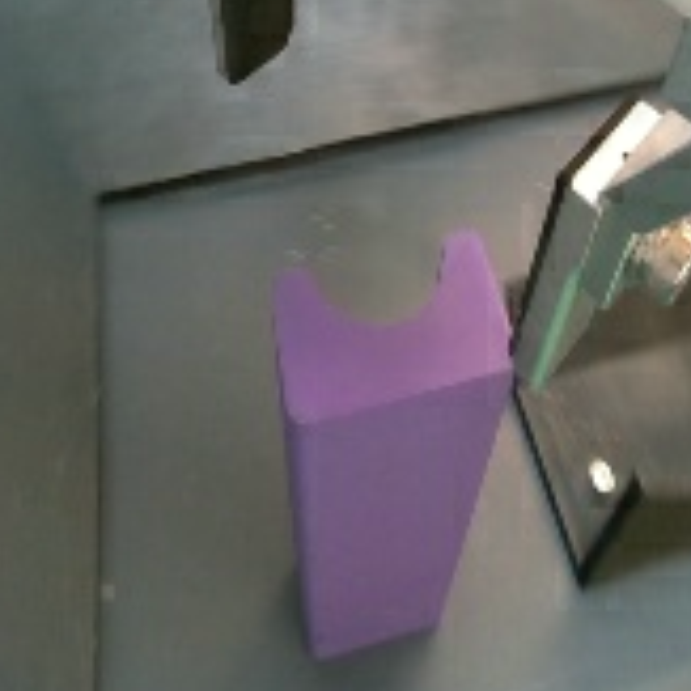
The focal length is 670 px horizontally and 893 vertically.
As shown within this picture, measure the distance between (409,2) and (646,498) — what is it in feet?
0.86

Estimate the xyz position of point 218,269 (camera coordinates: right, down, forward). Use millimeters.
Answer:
(-71, -32, 371)

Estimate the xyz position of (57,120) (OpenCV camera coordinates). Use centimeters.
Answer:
(-16.4, -9.6, 37.2)

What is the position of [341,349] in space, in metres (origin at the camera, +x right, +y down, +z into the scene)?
(-0.001, 0.001, 0.167)

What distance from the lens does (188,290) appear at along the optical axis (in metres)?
0.36

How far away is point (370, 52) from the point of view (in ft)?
1.31

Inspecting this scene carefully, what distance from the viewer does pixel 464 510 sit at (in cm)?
21.7

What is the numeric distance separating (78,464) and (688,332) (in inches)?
12.04

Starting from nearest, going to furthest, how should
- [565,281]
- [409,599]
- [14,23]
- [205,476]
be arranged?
1. [565,281]
2. [409,599]
3. [205,476]
4. [14,23]

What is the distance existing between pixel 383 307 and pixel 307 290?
7.40 inches

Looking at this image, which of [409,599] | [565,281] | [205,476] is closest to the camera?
[565,281]

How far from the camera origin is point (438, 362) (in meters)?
0.17

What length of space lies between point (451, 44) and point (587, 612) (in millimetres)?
257

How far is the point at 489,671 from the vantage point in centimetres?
28.0

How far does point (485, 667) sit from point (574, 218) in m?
0.21

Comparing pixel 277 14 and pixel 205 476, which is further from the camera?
pixel 205 476

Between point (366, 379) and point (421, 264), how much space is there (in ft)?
0.71

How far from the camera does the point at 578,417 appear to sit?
1.066 ft

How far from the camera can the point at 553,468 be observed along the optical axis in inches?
12.33

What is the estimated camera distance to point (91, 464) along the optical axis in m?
0.31

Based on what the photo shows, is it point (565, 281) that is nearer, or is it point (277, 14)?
point (565, 281)

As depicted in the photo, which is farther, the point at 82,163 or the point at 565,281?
the point at 82,163

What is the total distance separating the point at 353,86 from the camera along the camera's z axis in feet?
1.31
